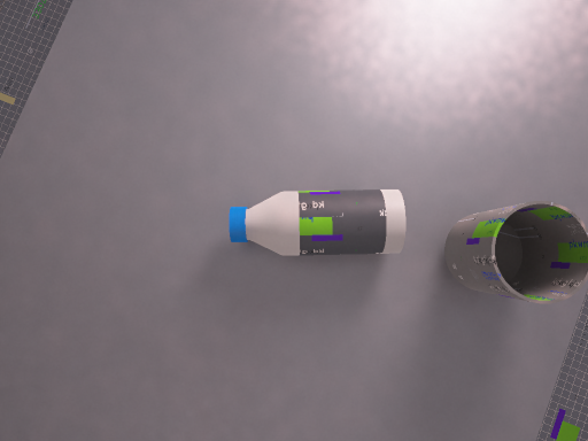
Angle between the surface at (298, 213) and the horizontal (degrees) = 14
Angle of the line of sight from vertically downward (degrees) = 4
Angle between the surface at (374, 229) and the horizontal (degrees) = 17
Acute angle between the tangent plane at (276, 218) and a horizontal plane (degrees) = 26
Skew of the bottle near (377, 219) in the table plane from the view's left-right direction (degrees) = 1
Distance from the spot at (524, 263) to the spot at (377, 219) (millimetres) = 150
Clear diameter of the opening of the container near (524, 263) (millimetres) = 66
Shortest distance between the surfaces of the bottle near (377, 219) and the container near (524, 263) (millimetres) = 48
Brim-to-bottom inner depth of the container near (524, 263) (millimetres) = 86
